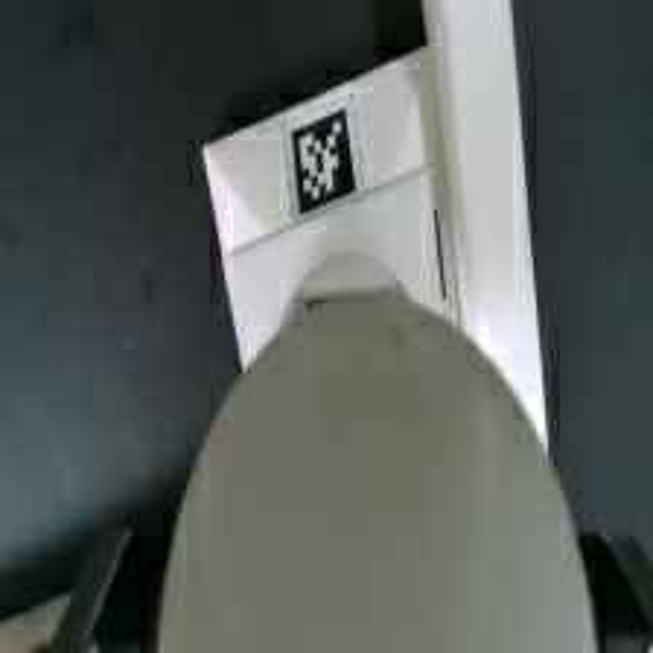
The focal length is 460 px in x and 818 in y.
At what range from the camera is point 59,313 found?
18.8cm

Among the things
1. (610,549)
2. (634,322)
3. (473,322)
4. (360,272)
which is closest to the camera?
(610,549)

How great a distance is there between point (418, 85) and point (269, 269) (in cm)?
7.4

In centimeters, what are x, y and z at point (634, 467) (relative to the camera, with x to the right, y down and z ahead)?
(13.4, 3.6, 20.4)

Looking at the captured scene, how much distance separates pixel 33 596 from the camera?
20.9cm

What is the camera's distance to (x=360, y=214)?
12.1 cm

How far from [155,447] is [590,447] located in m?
0.188

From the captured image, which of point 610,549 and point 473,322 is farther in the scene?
point 473,322

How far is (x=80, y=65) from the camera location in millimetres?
173

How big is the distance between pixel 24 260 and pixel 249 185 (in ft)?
0.313

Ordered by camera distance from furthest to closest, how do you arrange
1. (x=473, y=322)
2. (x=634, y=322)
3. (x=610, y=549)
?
(x=634, y=322)
(x=473, y=322)
(x=610, y=549)

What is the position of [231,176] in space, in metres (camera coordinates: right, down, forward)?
(-0.036, -0.030, 0.168)

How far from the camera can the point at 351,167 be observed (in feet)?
0.529

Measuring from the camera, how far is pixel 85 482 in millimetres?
200

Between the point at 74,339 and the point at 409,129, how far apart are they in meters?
0.142

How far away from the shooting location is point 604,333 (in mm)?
194

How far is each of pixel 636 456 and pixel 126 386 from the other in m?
0.221

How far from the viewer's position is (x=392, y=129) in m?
0.163

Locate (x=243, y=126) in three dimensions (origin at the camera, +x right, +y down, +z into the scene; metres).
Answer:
(-0.034, -0.042, 0.177)

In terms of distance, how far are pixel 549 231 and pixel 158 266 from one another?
15.7 cm

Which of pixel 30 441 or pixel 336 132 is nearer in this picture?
pixel 336 132

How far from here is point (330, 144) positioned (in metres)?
0.164
